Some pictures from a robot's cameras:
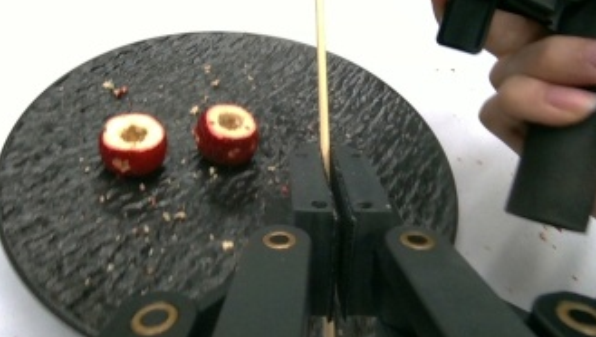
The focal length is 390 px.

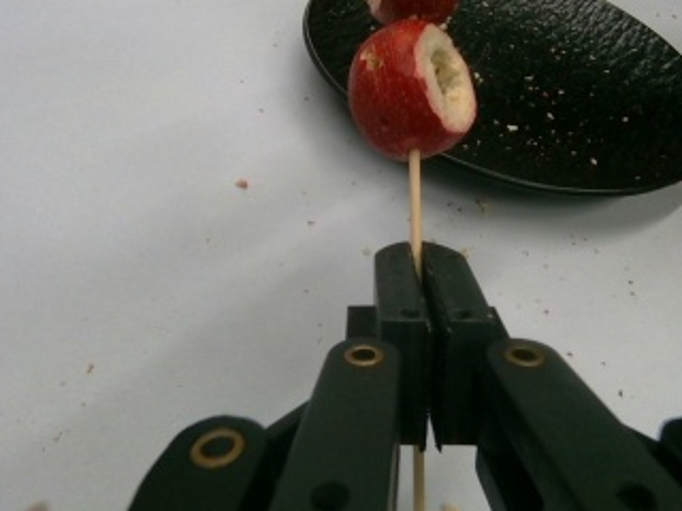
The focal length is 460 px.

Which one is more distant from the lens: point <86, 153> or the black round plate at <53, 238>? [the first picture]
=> Point <86, 153>
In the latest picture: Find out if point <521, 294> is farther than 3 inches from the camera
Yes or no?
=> Yes
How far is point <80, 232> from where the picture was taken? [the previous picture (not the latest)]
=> Approximately 5.8 inches
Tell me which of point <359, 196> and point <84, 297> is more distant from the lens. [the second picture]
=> Point <359, 196>
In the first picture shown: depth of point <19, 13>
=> Approximately 10.7 inches
